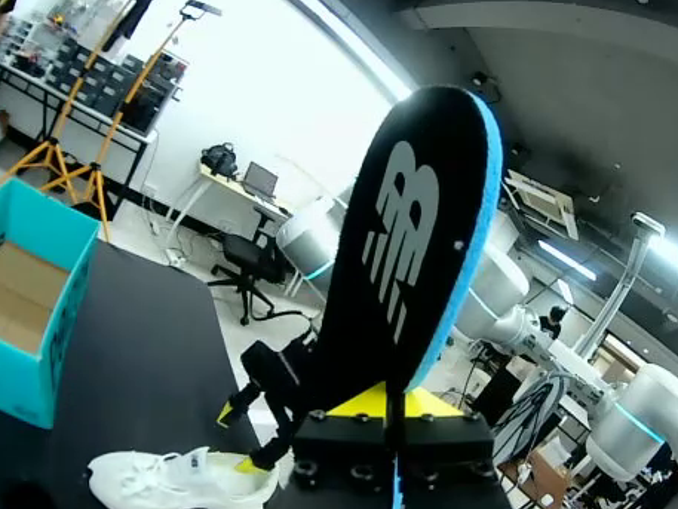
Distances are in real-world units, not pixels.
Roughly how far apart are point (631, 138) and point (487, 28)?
1.984m

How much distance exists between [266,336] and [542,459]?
210.5 centimetres

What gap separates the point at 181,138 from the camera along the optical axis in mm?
2731

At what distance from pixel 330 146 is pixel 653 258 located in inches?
191.91

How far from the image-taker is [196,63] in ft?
7.883

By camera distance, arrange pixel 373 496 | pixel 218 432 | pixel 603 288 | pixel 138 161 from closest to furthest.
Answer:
pixel 373 496 → pixel 218 432 → pixel 138 161 → pixel 603 288

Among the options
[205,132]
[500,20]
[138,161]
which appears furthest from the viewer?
[205,132]

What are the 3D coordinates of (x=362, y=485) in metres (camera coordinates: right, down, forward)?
(0.003, 0.059, 0.064)

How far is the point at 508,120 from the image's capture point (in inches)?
152.00

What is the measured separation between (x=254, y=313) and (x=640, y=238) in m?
2.591

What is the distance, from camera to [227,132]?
2.925 m

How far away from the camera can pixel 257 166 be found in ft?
9.924

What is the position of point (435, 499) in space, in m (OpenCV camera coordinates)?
(0.021, 0.060, 0.056)

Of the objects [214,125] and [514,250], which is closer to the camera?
[214,125]

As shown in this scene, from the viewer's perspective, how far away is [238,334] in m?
2.165

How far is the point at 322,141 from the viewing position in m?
3.429

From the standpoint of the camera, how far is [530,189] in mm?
3499

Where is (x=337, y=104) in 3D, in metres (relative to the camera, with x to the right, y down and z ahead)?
(-0.070, -1.699, 3.279)

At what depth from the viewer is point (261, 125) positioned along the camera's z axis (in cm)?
304.5

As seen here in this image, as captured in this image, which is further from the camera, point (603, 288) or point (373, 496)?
point (603, 288)

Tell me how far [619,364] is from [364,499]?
262.55 inches

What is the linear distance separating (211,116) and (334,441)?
3.326 meters

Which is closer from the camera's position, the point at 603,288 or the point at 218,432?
the point at 218,432
